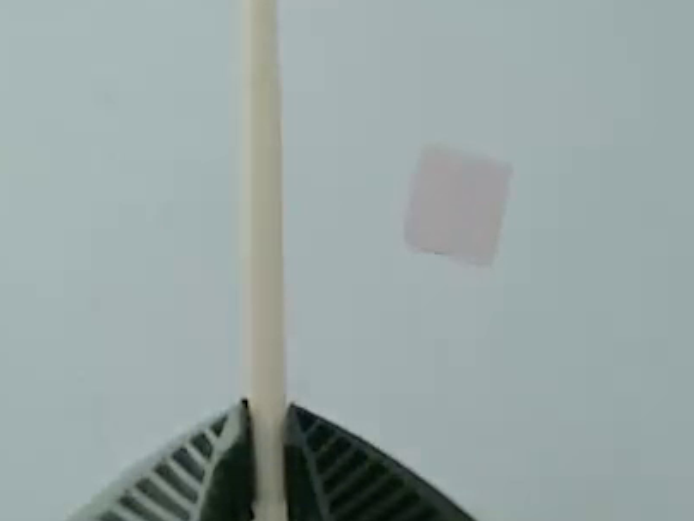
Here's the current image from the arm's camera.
Along the camera's viewing axis, the point at (383, 107) is 368 millimetres out.
Along the camera's viewing axis, the point at (581, 361) is 393 millimetres out.
In this image, the depth of the point at (193, 11) is roughly 353 millimetres.
